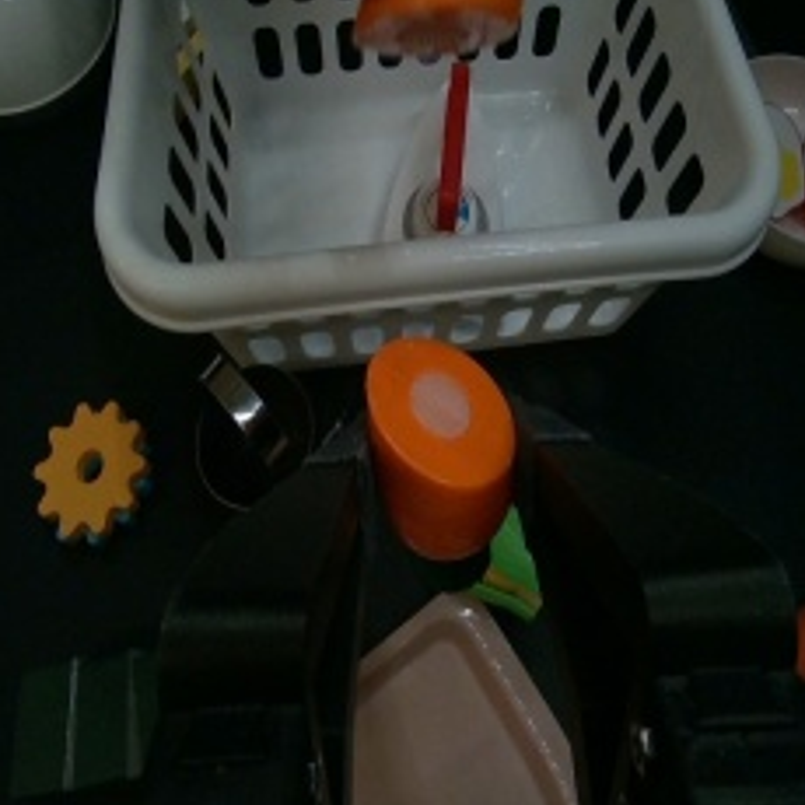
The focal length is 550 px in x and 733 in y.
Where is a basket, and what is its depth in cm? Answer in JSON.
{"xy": [453, 271], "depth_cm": 20.3}
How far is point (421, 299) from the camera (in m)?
0.208
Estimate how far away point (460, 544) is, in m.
0.117
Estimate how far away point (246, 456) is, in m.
0.249
